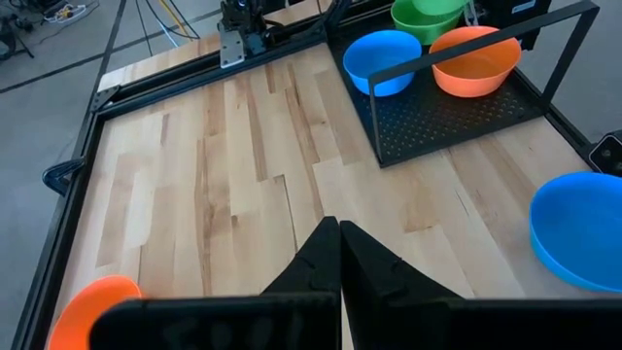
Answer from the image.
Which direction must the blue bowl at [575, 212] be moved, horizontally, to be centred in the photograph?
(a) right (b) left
b

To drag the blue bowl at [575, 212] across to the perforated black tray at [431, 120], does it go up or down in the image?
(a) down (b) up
b

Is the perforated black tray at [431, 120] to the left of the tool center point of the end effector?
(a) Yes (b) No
b

